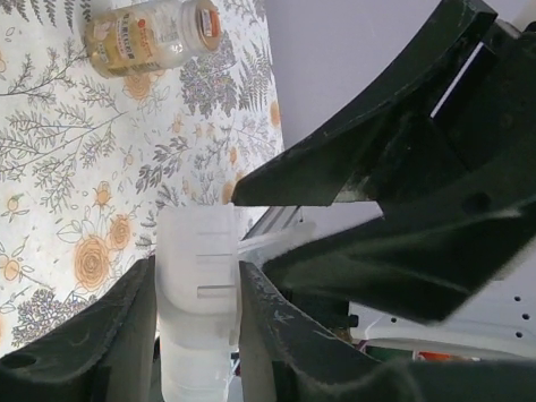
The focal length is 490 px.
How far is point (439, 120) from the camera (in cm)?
20.5
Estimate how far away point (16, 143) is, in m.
0.32
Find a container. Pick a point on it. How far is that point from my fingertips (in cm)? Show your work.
Where the fingertips would meet: pixel (195, 270), depth ≈ 14.9 cm
Container: pixel (149, 36), depth ≈ 34.8 cm
Ahead = object depth - fingertip depth = 34.8 - 14.9 = 19.9 cm
Right of the fingertips ≈ -3.6 cm
Down from the fingertips ≈ -14.2 cm
Total distance = √(ahead² + right² + down²) = √(19.9² + (-3.6)² + (-14.2)²) = 24.7 cm
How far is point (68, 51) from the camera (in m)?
0.36
